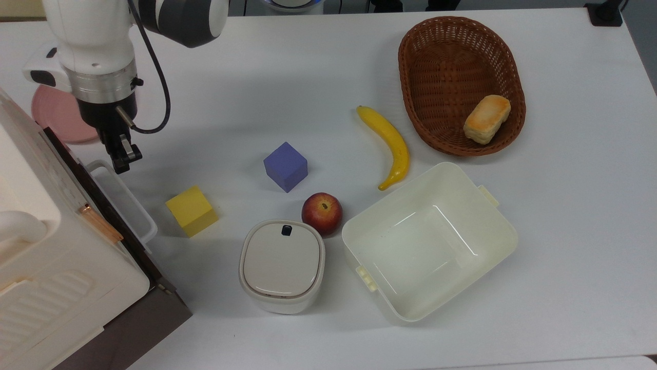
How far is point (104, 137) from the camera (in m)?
0.650
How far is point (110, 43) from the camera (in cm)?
52.3
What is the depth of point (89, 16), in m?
0.485
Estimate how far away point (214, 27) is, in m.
0.569
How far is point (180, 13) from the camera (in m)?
0.541
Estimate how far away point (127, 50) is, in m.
0.557
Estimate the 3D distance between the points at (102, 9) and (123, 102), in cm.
14.4
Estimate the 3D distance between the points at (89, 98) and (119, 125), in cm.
6.3
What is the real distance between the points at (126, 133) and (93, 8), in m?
0.202
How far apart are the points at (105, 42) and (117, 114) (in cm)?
11.9
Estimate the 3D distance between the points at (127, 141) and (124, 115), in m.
0.045
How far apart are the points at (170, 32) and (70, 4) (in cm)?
11.8
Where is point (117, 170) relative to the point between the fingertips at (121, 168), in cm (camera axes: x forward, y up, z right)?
-1.3, -0.5, -0.1
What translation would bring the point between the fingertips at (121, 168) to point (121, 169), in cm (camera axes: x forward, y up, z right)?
-1.9, -0.3, 0.8
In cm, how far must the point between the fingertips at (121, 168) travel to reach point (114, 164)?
2.7
